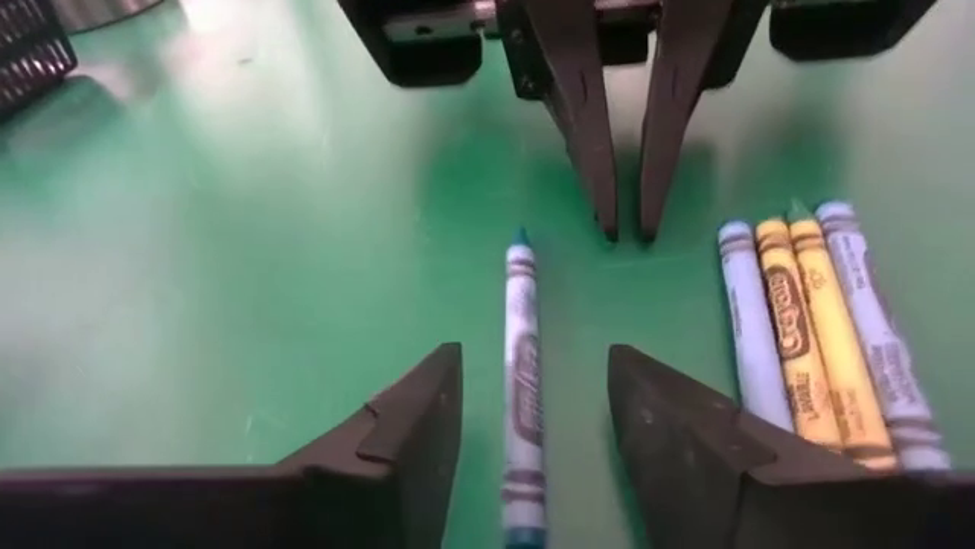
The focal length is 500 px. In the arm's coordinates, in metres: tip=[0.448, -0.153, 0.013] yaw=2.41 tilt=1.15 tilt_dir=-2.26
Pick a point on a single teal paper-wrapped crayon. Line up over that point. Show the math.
Single teal paper-wrapped crayon: at (520, 400)
Spot straight below the gripper: (538, 383)
Offset right in the picture ≈ -0.004 m
Offset up in the picture ≈ -0.004 m
Picture right, in the arm's axes = (cos(yaw), sin(yaw)) = (cos(2.41), sin(2.41)) = (-0.744, 0.668)
Picture up, in the arm's axes = (-sin(yaw), cos(yaw)) = (-0.668, -0.744)
Move = offset right · picture right + offset up · picture up = -0.004 · (-0.744, 0.668) + (-0.004) · (-0.668, -0.744) = (0.006, 0.000) m
Goal = tip + move = (0.448, -0.153) + (0.006, 0.000) = (0.454, -0.153) m
Distance to move = √(0.006² + 0.000²) = 0.006 m
Lined up to begin with (within 0.02 m)? 0.006 < 0.02, so yes
